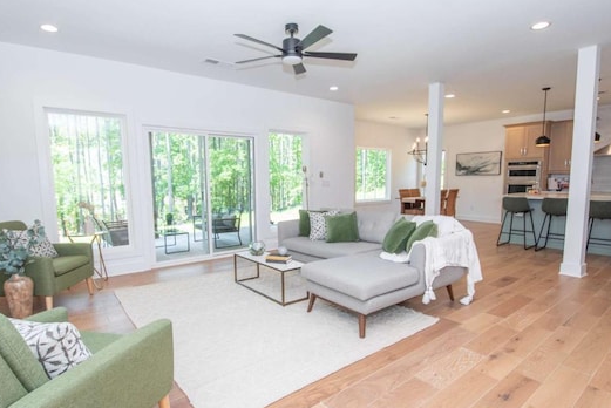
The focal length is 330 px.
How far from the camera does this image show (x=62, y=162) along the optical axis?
4104mm

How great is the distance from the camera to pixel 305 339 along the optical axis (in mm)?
2625

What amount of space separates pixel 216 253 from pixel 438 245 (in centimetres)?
356

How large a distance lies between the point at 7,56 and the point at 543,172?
952 centimetres

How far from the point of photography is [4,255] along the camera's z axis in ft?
9.16

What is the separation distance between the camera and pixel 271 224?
6.03 metres

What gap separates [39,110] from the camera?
3.83 metres

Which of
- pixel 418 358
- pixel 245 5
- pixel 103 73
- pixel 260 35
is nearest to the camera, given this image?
pixel 418 358

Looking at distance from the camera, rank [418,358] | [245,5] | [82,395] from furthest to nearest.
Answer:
[245,5] → [418,358] → [82,395]

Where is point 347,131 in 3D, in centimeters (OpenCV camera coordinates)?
(88, -151, 704)

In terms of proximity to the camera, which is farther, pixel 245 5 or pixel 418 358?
pixel 245 5

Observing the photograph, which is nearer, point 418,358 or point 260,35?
point 418,358

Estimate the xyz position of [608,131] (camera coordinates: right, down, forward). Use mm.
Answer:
(6402, -1523, 7180)

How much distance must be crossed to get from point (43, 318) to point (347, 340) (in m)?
1.96

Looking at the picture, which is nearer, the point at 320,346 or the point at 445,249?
the point at 320,346

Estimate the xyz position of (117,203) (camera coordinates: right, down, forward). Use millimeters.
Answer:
(-2559, -6, 4514)

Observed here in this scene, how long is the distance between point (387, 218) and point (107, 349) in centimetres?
344

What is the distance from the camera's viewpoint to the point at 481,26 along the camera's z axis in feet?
11.0

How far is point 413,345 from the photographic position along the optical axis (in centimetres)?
254

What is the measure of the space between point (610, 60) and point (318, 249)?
4538mm

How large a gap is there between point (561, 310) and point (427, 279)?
4.57 ft

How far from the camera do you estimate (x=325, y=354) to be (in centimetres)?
240

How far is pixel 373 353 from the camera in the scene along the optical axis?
2.43 meters
